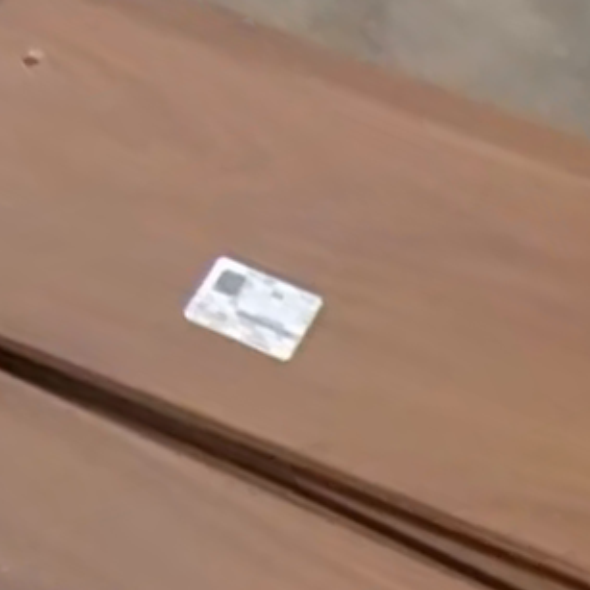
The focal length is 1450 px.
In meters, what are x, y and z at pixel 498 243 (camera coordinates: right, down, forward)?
(0.107, -0.027, 0.758)

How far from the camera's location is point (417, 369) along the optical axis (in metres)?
0.723

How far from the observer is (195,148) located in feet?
2.578

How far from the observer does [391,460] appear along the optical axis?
70.0 cm

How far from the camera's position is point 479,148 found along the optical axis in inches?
31.24

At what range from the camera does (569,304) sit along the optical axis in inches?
29.20

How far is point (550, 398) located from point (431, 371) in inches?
2.39

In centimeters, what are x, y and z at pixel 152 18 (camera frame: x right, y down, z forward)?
(-8.2, -16.0, 84.9)

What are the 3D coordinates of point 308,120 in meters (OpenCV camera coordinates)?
(0.007, -0.095, 0.793)

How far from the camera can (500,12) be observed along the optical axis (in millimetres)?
1060

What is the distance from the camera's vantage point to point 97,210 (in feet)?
2.517

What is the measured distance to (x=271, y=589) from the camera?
695 mm

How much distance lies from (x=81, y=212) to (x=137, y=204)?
2.8 cm

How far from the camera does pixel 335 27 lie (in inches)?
40.91

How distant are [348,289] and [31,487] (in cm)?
18.1

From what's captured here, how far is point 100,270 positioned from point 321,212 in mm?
116

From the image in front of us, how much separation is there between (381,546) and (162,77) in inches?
11.39

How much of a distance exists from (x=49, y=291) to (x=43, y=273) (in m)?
0.010
